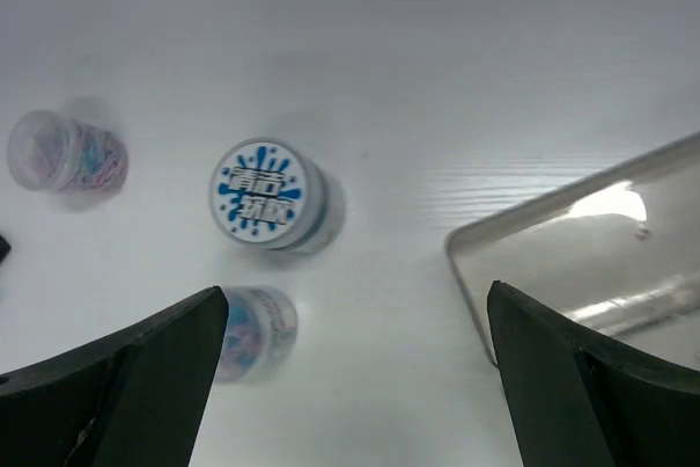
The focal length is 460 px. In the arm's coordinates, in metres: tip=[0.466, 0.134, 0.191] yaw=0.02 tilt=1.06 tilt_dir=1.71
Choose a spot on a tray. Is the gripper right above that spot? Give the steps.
Tray: at (631, 249)
Where the gripper would land: (417, 304)
Offset right in the image ≈ 0.135 m
Offset up in the image ≈ 0.032 m
Image right, in the arm's axes = (cos(yaw), sin(yaw)) = (cos(0.02), sin(0.02)) = (1.000, 0.020)
Image up, in the arm's axes = (-sin(yaw), cos(yaw)) = (-0.020, 1.000)
Move = offset right · image right + offset up · image up = 0.135 · (1.000, 0.020) + 0.032 · (-0.020, 1.000) = (0.134, 0.035) m
Target = tip + move = (0.466, 0.134) + (0.134, 0.035) = (0.600, 0.169) m
Length of the move = √(0.134² + 0.035²) = 0.138 m
Lined up (within 0.02 m)? 0.138 ≥ 0.02, so no
